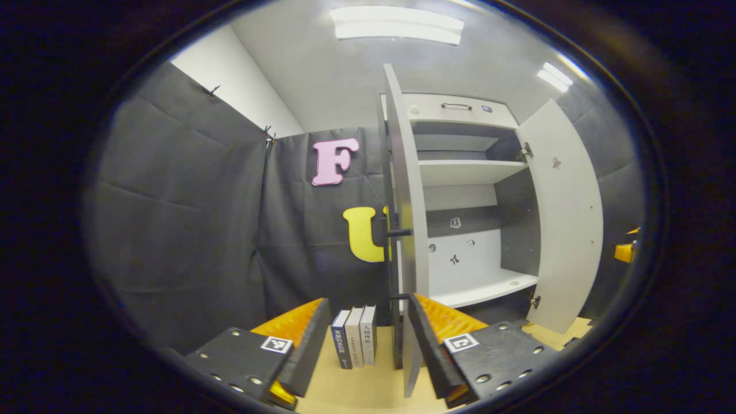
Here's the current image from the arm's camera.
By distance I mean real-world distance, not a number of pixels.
Say how far the spot at pixel column 480, row 92 is from the spot at pixel column 227, row 226. 1.663 metres
The spot at pixel column 242, row 167 or the spot at pixel column 227, row 226, which one's closer? the spot at pixel column 227, row 226
what's the real distance the spot at pixel column 429, row 244 to the spot at pixel column 225, row 214 0.591 metres
What is the direct line distance between the spot at pixel column 242, row 167 and the spot at pixel column 370, row 142? 0.471 metres
